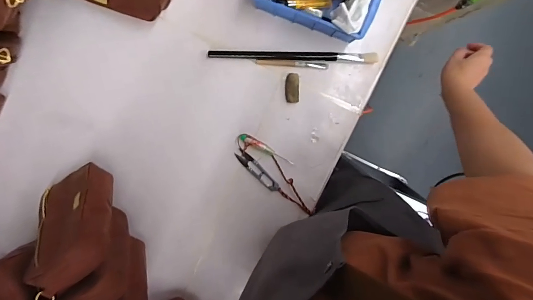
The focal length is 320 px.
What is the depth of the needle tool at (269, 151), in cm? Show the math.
Opposite edges: (238, 146), (293, 163)
Physical size across the line of sight: about 10.7 cm
Size in pixels = sqrt((293 - 238)^2 + (163 - 146)^2) = 58 px
Distance from the camera = focal length * physical size / size in pixels = 320 * 10.7 / 58 = 59.0 cm
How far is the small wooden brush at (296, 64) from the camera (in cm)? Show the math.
Opposite edges: (254, 61), (328, 66)
Physical size across the line of sight: about 13.2 cm
Size in pixels = sqrt((328 - 254)^2 + (66 - 61)^2) = 74 px
Distance from the camera = focal length * physical size / size in pixels = 320 * 13.2 / 74 = 57.1 cm
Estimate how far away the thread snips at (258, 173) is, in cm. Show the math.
Opposite edges: (241, 154), (278, 191)
Physical size across the line of sight: about 9.8 cm
Size in pixels = sqrt((278 - 241)^2 + (191 - 154)^2) = 52 px
Distance from the camera = focal length * physical size / size in pixels = 320 * 9.8 / 52 = 60.3 cm
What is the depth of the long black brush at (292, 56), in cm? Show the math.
Opposite edges: (206, 54), (378, 58)
Physical size across the line of sight: about 30.6 cm
Size in pixels = sqrt((378 - 206)^2 + (58 - 54)^2) = 172 px
Distance from the camera = focal length * physical size / size in pixels = 320 * 30.6 / 172 = 56.9 cm
